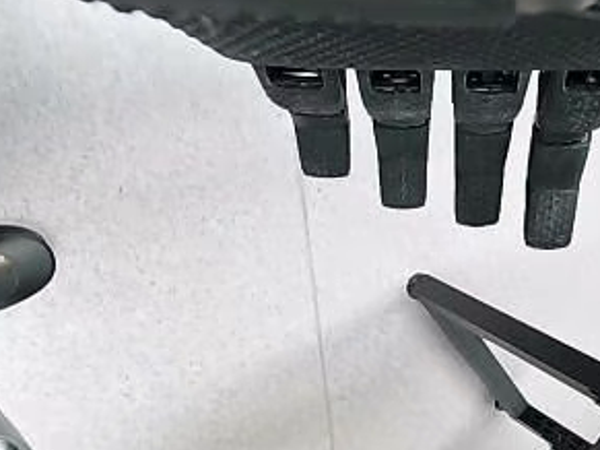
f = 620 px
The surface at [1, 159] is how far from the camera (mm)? 535 mm
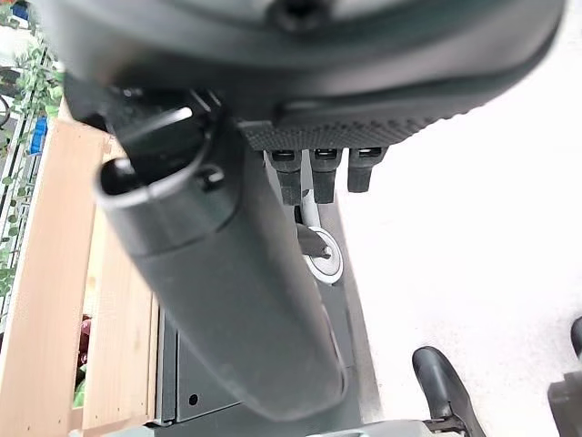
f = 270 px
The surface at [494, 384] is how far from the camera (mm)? 439 mm
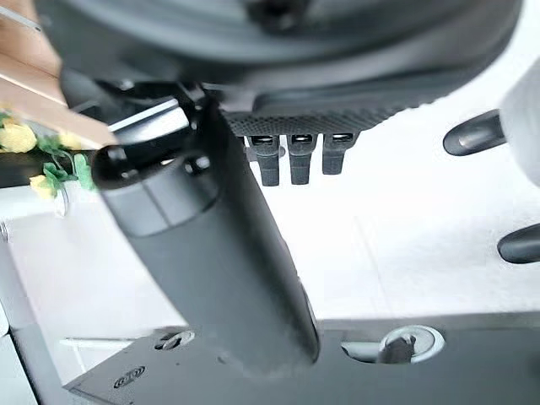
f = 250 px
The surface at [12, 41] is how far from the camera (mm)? 347 mm
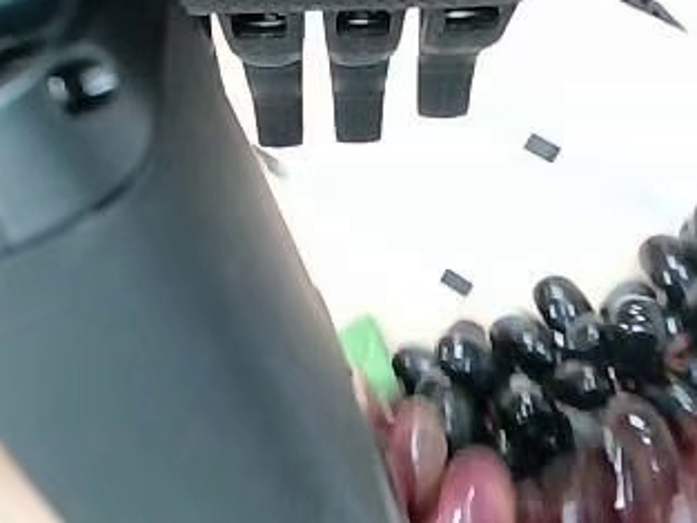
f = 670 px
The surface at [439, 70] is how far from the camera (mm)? 140 mm
